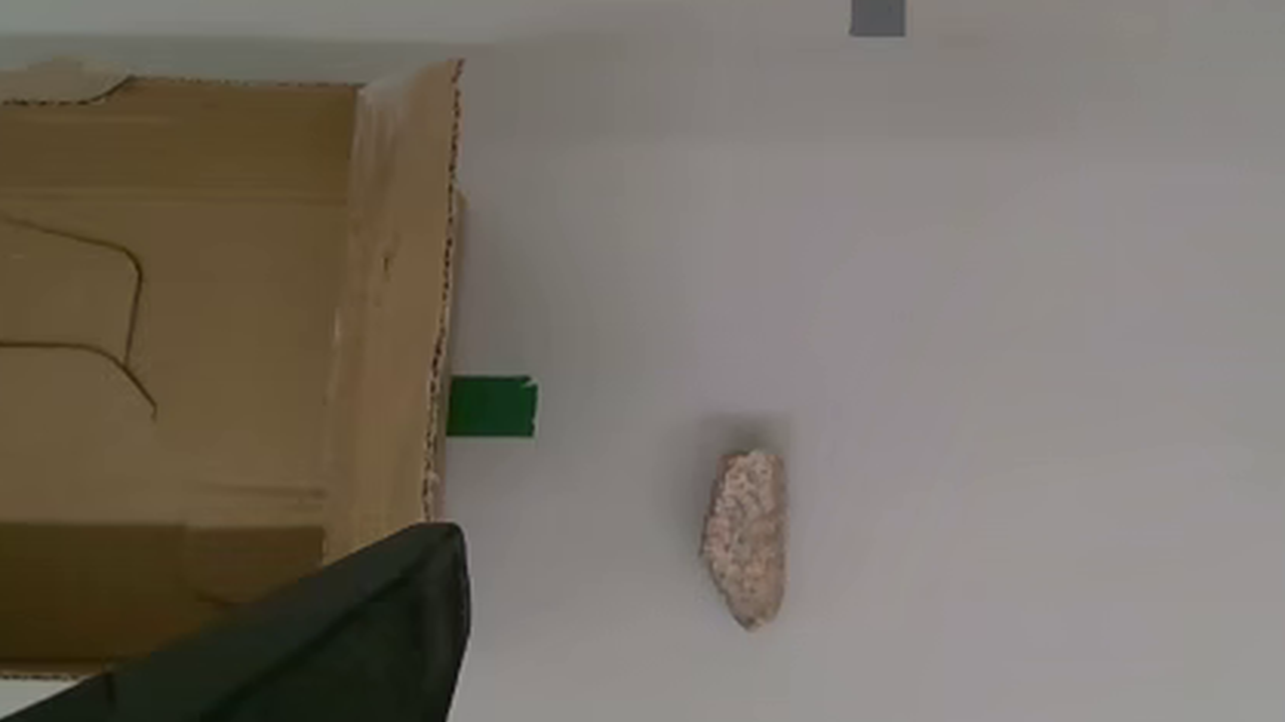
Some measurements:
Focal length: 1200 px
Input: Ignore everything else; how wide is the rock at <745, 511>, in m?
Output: 0.031 m.
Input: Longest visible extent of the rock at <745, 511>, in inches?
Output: 2.6 in.
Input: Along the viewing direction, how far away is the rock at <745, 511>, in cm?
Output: 46.7 cm.
